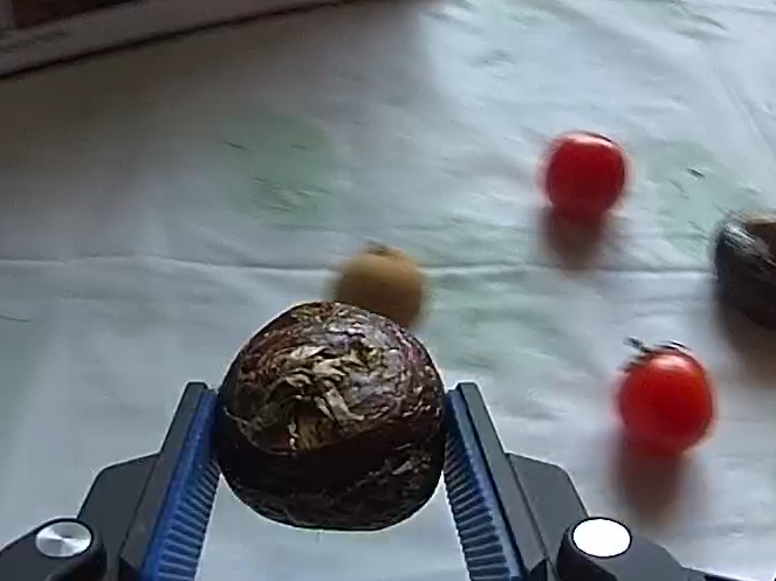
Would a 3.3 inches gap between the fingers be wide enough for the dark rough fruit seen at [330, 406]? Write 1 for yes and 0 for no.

1

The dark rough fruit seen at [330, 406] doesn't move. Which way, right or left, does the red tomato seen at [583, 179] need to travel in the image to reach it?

Left.

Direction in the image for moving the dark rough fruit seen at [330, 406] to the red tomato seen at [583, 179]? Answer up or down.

Up.

